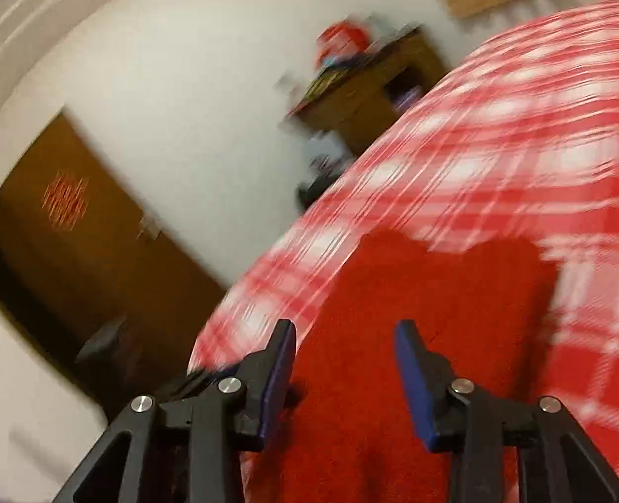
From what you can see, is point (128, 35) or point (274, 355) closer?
point (274, 355)

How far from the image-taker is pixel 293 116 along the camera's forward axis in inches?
82.58

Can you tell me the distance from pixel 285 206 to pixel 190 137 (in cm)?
87.3

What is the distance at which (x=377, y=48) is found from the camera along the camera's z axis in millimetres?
1794

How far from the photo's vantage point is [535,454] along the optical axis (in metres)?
0.044

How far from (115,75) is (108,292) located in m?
1.576

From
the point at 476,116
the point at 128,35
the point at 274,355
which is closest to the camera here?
the point at 274,355

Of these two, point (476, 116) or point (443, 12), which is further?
point (443, 12)

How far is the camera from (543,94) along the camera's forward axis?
1.017 feet

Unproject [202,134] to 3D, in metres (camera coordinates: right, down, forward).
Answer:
(-0.783, -0.823, 1.962)

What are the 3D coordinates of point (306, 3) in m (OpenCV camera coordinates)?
(-0.099, -2.178, 2.021)

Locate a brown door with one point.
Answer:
(74, 225)

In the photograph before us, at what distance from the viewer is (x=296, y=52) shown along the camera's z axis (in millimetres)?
2089

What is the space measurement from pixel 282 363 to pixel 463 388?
0.174 feet

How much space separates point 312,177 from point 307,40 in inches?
47.53

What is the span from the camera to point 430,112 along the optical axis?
58.1 centimetres

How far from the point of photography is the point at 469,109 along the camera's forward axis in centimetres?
45.2

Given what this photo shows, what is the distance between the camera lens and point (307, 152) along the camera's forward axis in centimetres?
224.3
